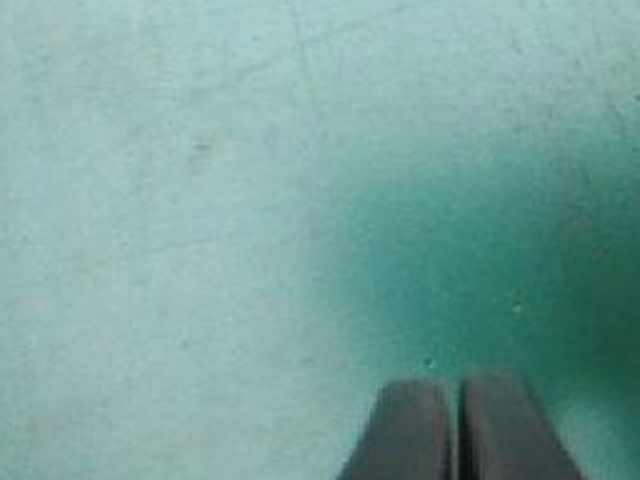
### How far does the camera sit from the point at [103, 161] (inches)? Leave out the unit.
12.3

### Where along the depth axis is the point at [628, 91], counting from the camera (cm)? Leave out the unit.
35.8

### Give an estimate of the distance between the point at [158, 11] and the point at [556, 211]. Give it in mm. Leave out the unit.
121

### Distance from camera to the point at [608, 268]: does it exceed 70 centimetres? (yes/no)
No.

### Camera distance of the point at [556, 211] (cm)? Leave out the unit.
34.3

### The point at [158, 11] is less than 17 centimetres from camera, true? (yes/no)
No.

